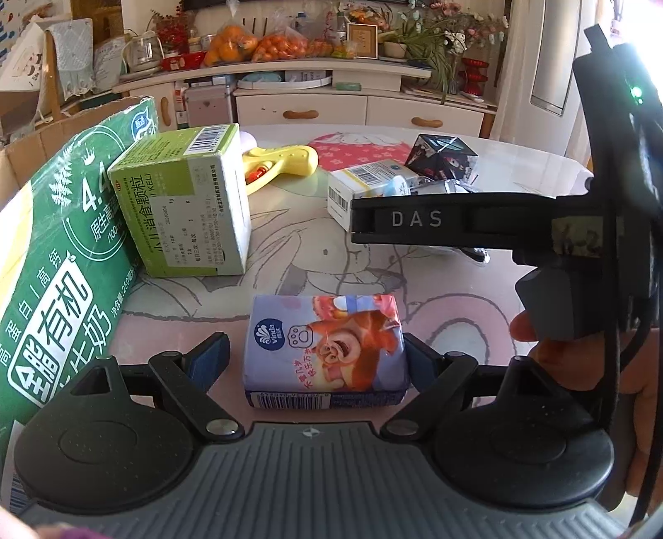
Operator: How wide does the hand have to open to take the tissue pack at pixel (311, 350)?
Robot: 2.5 in
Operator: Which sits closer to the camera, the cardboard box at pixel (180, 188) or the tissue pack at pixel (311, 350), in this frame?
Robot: the tissue pack
